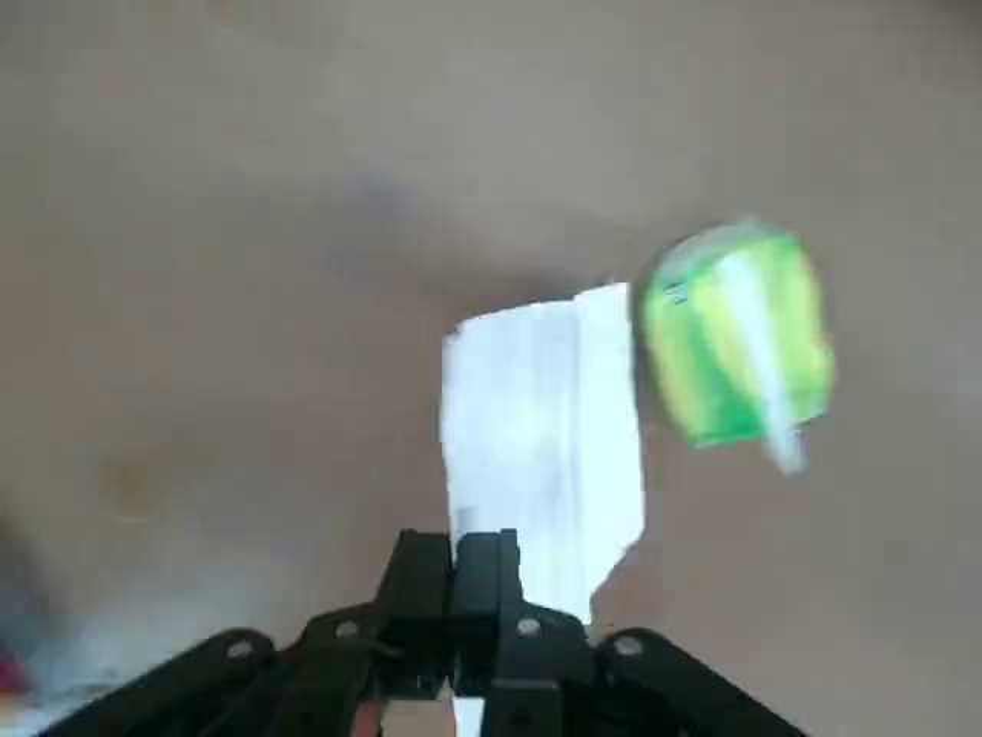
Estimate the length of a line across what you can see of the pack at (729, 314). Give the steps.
True size ≈ 14.6 cm
Endpoints: (710, 229), (759, 438)
Apparent size = √((759 - 710)² + (438 - 229)²) = 215 px
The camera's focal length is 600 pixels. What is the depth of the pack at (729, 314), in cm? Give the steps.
Distance = focal length · true size / apparent size = 600 · 14.6 / 215 = 40.7 cm
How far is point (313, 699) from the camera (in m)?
0.08
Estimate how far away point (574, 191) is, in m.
0.41
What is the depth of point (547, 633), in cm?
10.3
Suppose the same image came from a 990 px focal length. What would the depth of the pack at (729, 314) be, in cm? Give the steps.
Distance = focal length · true size / apparent size = 990 · 14.6 / 215 = 67.2 cm
